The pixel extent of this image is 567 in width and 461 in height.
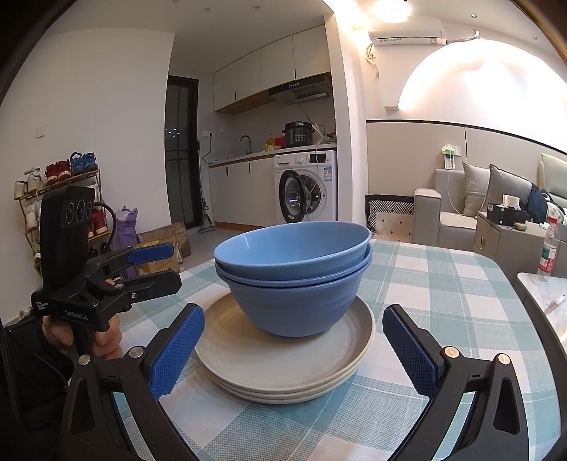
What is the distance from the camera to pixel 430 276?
36.6cm

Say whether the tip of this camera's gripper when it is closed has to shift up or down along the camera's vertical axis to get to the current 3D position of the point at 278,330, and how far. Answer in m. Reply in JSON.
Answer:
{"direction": "down", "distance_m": 0.044}

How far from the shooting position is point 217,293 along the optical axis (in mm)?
357

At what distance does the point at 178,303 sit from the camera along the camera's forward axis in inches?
12.67

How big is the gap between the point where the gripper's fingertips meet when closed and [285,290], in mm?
28

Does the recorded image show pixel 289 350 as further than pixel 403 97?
No

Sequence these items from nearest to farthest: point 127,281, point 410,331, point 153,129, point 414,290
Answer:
point 410,331 < point 127,281 < point 414,290 < point 153,129

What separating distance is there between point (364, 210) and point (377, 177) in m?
0.377

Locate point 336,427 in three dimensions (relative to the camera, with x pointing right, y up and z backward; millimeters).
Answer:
(36, -150, -130)

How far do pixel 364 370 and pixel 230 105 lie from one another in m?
3.057

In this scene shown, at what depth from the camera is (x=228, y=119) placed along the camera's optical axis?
8.768 feet

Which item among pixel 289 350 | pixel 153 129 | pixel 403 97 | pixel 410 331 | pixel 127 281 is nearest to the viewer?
pixel 410 331

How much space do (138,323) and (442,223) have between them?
60.57 inches

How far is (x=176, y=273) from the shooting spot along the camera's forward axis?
147 millimetres

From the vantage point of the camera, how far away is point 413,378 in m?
0.067

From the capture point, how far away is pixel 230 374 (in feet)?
0.564

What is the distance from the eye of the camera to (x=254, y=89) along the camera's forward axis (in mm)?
2028

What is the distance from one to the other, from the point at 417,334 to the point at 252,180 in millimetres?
2386

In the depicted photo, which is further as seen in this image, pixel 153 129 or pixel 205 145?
pixel 205 145

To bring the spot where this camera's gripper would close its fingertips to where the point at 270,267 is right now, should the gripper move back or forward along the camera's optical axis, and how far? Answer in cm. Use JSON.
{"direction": "forward", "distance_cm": 2.3}

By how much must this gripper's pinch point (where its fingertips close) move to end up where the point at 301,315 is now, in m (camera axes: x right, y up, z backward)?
(0.005, -0.022, -0.047)

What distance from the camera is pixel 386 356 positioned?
0.201m

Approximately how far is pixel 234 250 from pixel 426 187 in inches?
81.46

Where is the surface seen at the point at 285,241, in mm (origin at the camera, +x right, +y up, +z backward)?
(-12, 6, -299)

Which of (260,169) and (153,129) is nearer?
(153,129)

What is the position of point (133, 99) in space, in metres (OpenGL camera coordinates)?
(-1.359, 1.237, -1.141)

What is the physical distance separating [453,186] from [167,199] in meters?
2.525
